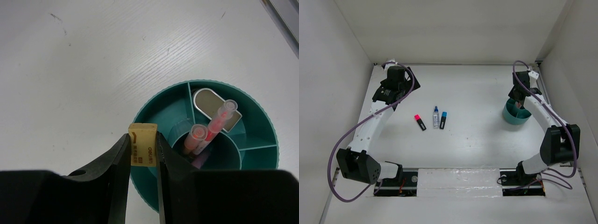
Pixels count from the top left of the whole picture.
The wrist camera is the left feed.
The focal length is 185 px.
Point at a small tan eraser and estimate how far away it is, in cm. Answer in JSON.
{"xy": [143, 133], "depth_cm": 13.6}
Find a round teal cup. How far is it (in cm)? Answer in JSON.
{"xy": [161, 100], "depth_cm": 23.7}
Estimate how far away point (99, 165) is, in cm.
8.3
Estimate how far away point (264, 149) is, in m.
0.191
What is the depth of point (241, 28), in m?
0.259
